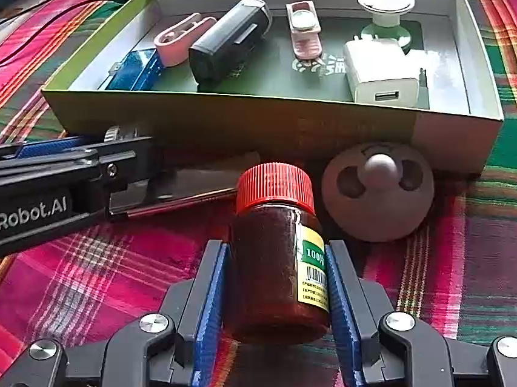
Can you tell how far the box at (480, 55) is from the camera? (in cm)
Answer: 16.0 cm
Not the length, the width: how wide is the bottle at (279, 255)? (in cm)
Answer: 2.8 cm
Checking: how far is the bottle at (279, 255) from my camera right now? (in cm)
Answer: 10.2 cm
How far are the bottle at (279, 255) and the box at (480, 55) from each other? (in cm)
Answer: 14.2 cm
